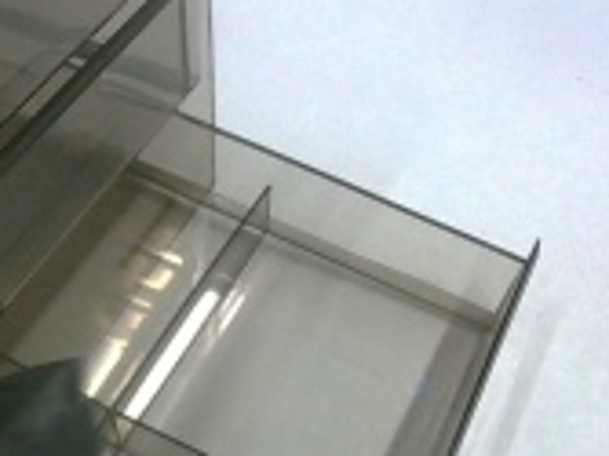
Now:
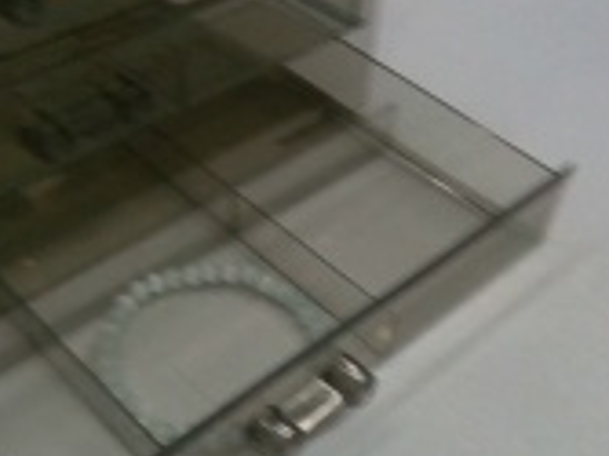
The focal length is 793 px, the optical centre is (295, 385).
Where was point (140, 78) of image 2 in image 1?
out of view
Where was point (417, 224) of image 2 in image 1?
[346, 344]
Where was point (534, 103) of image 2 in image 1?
[411, 109]
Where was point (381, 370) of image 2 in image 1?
out of view
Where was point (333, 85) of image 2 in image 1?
[175, 171]
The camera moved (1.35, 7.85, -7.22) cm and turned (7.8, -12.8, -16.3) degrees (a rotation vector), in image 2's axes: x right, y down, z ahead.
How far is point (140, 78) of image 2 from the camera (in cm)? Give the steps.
Match in image 1: out of view, so can't triangulate
Depth ≈ 21.2 cm
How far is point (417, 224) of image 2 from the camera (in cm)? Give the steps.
Match in image 1: (346, 344)
Lens distortion: small
With the camera's turn undone = (346, 344) rotated by (-7.8, 12.8, 16.3) degrees = (522, 494)
Disparity in y = 494 − 224 = 270 px
Pixels from centre = 494 − 385 = 109 px
Depth = (focal length × move down − pixels from centre × move ahead) / disparity = (793 × 7.85 − 109 × (-7.22)) / 270 = (6225.05 − (-786.98)) / 270 = 7012.03 / 270 = 26.0 cm
